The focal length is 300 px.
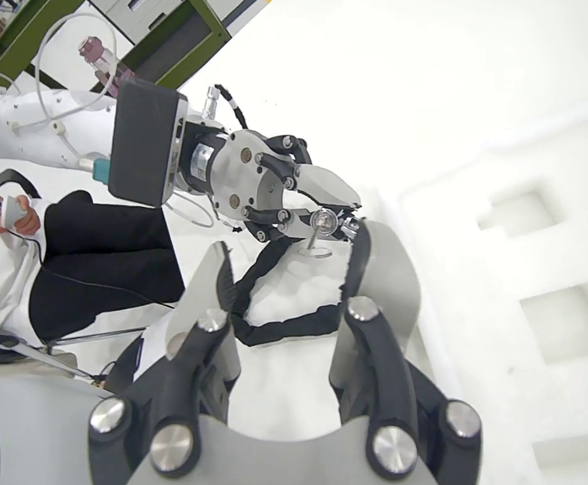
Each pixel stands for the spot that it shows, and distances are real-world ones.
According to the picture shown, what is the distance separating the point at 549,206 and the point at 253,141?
0.240 metres

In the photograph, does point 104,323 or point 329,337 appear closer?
point 329,337

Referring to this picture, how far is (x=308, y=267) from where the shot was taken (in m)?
0.343

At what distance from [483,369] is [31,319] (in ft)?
2.936

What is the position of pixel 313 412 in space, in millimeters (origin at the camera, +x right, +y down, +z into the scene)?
(16, 173, 296)

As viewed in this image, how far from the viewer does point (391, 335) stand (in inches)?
3.12

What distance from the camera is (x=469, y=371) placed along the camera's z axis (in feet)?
0.703

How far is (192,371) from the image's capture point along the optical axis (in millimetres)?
72

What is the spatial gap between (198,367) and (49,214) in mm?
916

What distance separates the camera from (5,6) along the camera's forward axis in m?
3.494

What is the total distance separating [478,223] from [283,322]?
216 millimetres

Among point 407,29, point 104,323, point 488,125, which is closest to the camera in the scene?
point 488,125

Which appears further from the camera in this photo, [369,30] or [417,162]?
[369,30]

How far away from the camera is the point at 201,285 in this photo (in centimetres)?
10.2

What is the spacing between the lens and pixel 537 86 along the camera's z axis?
28.1cm

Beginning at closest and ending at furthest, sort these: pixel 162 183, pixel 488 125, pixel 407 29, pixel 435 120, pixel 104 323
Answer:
1. pixel 162 183
2. pixel 488 125
3. pixel 435 120
4. pixel 407 29
5. pixel 104 323

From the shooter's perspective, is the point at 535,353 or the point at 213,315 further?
the point at 535,353

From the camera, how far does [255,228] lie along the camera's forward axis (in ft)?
0.858

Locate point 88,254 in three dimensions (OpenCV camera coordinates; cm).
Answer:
(-53.7, 3.1, 74.8)

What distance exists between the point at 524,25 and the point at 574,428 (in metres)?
0.388

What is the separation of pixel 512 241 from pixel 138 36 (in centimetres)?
201.6

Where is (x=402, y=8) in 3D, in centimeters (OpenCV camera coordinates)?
(14.5, -31.6, 38.5)

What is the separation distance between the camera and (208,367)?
2.94 inches
